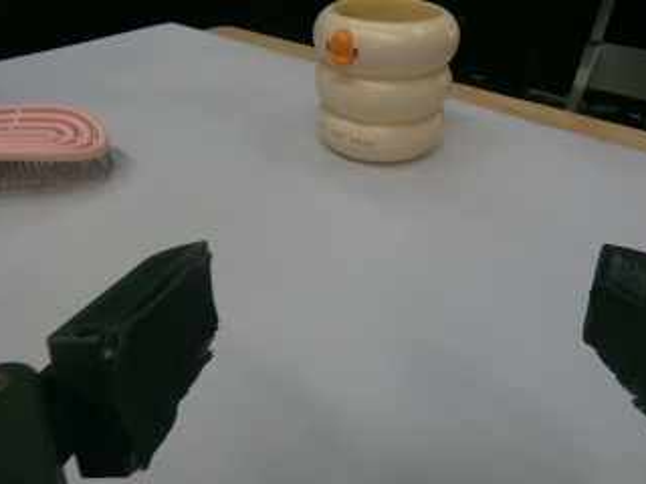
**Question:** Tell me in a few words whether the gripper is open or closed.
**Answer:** The gripper is open.

**Question:** Camera-to-spot at pixel column 550, row 412 range? (Unit: mm)
**Answer:** 172

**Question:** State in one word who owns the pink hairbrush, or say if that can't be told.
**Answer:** Unknown

**Question:** Please tell me the depth of the spot at pixel column 150, row 55 as seen from the camera. (Unit: mm)
**Answer:** 537

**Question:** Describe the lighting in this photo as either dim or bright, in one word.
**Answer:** Dim

